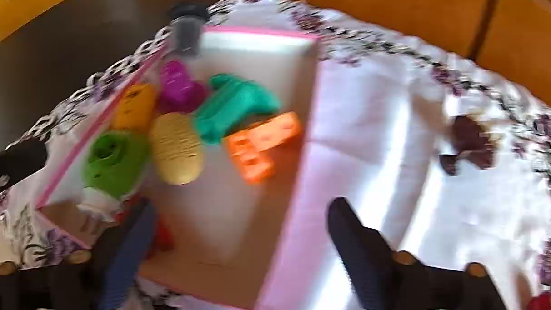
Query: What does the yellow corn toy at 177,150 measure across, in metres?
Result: 0.041m
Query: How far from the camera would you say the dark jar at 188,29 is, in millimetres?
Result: 322mm
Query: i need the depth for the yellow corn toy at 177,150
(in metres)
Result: 0.214m
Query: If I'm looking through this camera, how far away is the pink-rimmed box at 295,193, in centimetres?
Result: 20.3cm
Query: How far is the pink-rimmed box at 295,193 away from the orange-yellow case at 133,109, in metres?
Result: 0.162m
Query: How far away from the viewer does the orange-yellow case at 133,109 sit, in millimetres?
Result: 248mm
